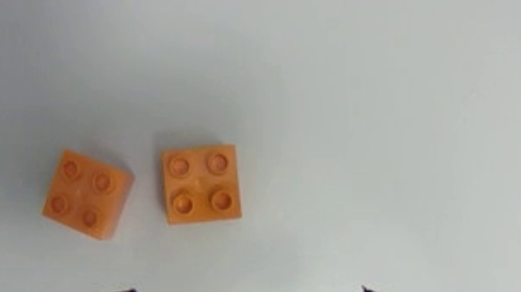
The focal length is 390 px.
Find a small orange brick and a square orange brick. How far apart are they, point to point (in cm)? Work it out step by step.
Small orange brick: at (88, 191), depth ≈ 15.6 cm
Square orange brick: at (198, 169), depth ≈ 16.2 cm
Difference across the image ≈ 4.8 cm
Depth difference = 16.2 - 15.6 = 0.6 cm
Distance = √(difference across the image² + depth difference²) = √(4.8² + 0.6²) = 4.8 cm
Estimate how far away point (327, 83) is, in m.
0.188
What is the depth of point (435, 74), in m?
0.196
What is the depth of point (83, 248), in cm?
17.4
